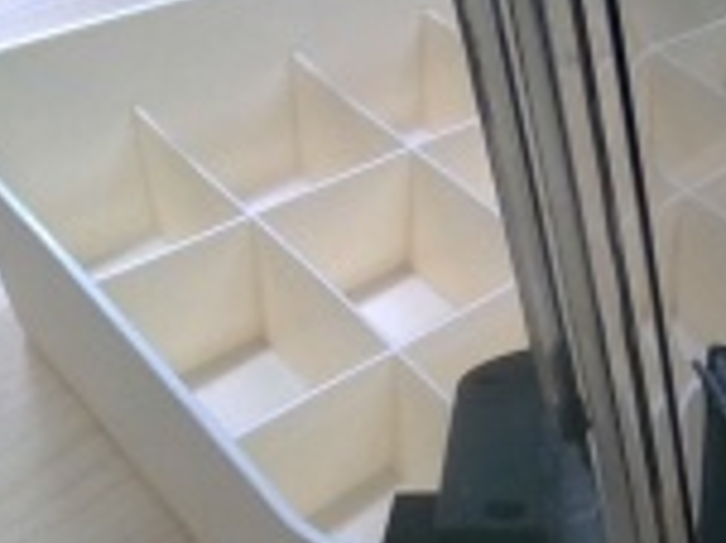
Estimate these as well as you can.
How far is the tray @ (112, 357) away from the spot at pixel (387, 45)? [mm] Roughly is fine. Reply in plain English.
The spot at pixel (387, 45) lies at a distance from the tray @ (112, 357) of about 180 millimetres.
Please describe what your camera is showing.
A whitish box split into empty square compartments sits on a pale wood-look surface, with dark and metallic gripper parts in front of it on the right.
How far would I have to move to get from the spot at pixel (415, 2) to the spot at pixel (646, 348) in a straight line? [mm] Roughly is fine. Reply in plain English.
Between the spot at pixel (415, 2) and the spot at pixel (646, 348), the distance is 316 millimetres.
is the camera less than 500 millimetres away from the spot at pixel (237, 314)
Yes.
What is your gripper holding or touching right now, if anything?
Nothing that can be seen.
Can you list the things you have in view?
A divided box, a pale wood-look surface, gripper parts.
